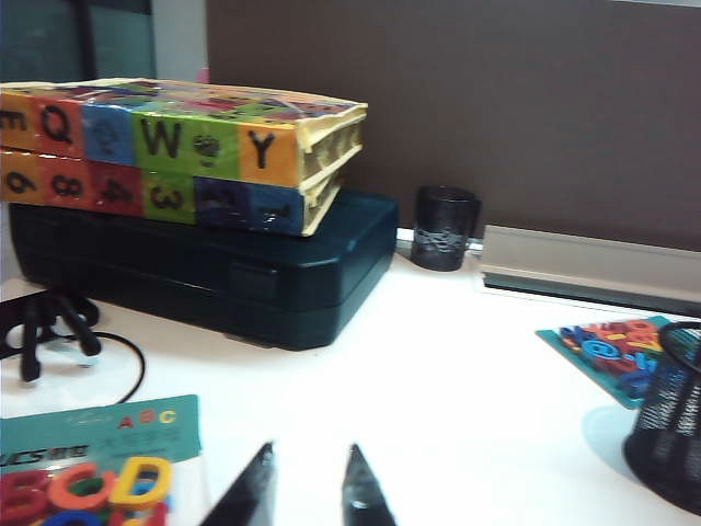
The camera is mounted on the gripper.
### left or right to line up w/ the pen container near (x=663, y=444)? Answer in a sentence.
I'd say right.

### How far must I push the gripper forward so the fingertips line up with the pen container near (x=663, y=444)? Answer in a sentence.
I'd say 17 centimeters.

